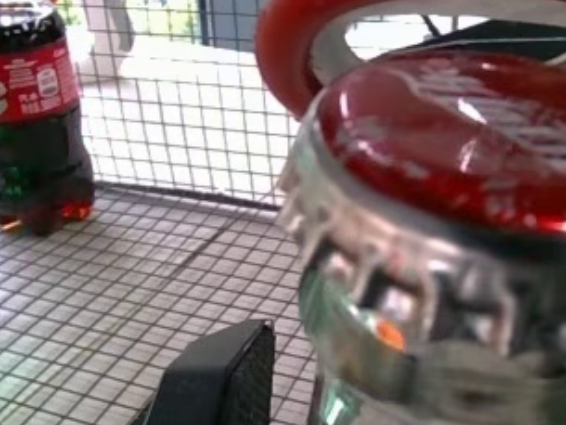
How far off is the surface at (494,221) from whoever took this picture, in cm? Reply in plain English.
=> The surface at (494,221) appears at a camera distance of 5.5 cm.
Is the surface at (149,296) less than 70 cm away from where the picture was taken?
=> Yes.
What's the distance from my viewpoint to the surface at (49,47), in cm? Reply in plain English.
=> The surface at (49,47) has a depth from the camera of 37.0 cm.
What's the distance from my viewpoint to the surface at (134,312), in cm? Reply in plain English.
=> The distance from the camera to the surface at (134,312) is 33.8 cm.
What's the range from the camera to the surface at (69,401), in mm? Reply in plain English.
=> Along the camera's viewing axis, the surface at (69,401) is 285 mm out.
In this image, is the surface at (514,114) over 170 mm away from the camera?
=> No.
